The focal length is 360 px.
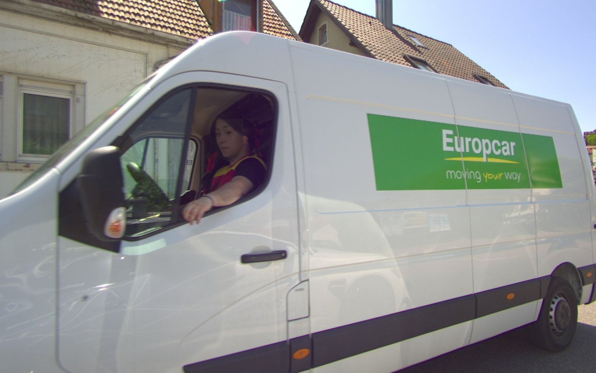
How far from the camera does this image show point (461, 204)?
273cm

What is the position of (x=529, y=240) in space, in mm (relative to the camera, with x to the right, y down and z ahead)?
(2070, 465, 3202)

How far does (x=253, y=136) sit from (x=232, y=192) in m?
0.60

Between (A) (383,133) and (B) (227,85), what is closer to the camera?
(B) (227,85)

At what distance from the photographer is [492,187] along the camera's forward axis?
9.61 ft

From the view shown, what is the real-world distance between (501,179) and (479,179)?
30 cm

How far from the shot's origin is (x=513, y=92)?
350cm

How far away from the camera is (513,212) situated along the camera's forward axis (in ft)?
10.1

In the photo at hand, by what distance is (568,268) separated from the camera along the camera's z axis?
4.01 meters

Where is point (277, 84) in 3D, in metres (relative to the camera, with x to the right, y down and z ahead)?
(-0.12, -0.57, 2.08)

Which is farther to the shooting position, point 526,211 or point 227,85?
point 526,211

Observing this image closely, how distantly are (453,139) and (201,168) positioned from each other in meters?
2.11

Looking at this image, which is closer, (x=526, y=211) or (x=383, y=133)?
(x=383, y=133)

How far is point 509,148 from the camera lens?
126 inches

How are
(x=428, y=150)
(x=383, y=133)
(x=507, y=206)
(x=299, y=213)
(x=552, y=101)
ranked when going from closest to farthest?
(x=299, y=213), (x=383, y=133), (x=428, y=150), (x=507, y=206), (x=552, y=101)

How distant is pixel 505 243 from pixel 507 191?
0.44 meters

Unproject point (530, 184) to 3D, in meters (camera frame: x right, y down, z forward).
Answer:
(2.15, -0.02, 3.30)

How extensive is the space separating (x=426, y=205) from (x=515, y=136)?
4.72ft

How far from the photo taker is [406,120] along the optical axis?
259cm

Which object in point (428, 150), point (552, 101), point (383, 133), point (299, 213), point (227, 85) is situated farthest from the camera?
point (552, 101)

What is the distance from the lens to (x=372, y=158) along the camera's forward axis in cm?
234

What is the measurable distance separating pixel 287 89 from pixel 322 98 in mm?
250

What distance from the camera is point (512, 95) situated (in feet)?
11.4
